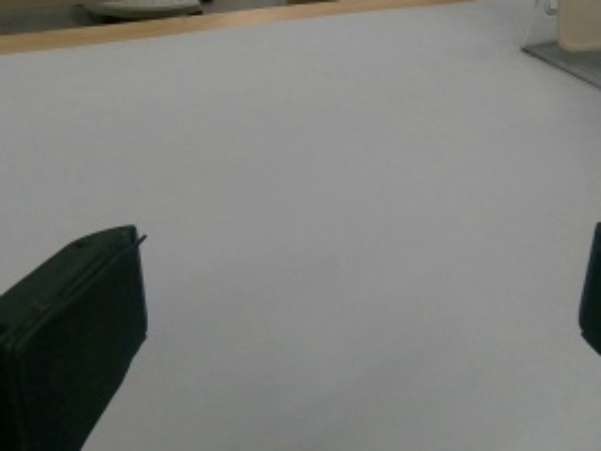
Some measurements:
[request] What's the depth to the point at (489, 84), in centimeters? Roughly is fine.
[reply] 35
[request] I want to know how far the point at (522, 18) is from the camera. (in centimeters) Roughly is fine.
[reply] 47
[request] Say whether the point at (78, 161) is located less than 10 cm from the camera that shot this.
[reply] No.
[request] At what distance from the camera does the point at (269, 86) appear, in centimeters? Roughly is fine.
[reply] 33
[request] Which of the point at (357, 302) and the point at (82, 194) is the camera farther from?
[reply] point at (82, 194)
